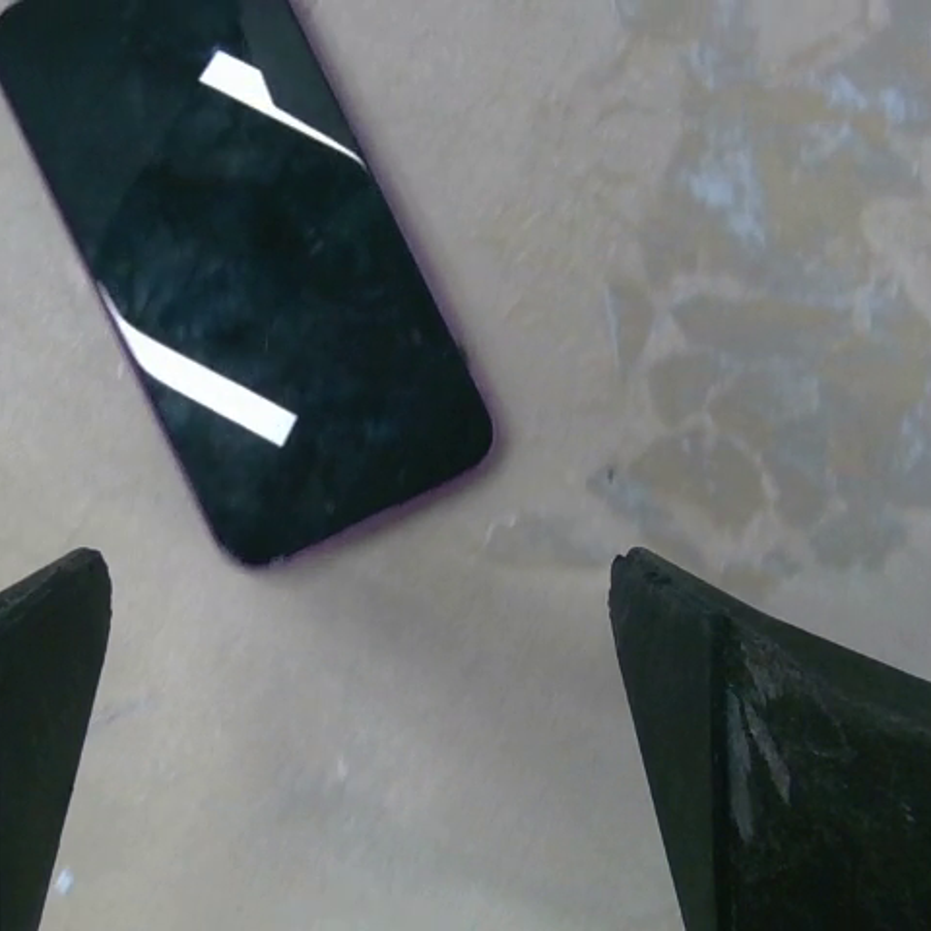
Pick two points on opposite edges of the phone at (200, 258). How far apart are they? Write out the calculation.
Physical span: about 6.9 cm
Edge pixels: (105, 304), (371, 177)
Span in pixels = sqrt((371 - 105)^2 + (304 - 177)^2) = 295 px
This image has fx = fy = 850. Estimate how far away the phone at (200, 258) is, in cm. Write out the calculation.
Depth = focal length * physical span / span in pixels = 850 * 6.9 / 295 = 19.9 cm
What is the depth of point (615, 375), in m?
0.19
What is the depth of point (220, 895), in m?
0.21
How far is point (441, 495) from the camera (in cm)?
19.7
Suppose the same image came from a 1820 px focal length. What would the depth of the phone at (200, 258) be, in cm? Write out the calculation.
Depth = focal length * physical span / span in pixels = 1820 * 6.9 / 295 = 42.6 cm
